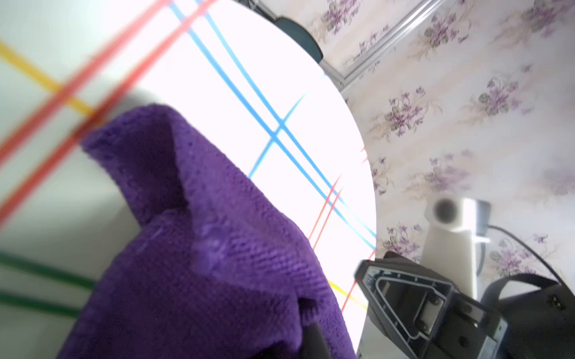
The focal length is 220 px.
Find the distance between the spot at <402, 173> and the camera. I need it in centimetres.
It's 69.6 cm away.
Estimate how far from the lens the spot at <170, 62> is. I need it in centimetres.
Roughly 8.0 cm.
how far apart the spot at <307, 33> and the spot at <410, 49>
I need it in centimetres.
About 41.1 cm, straight-line.
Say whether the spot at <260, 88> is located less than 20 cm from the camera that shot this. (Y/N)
Y
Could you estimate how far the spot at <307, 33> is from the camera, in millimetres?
The spot at <307, 33> sits about 457 mm away.
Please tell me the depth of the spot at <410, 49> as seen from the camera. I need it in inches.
About 26.6 in from the camera.
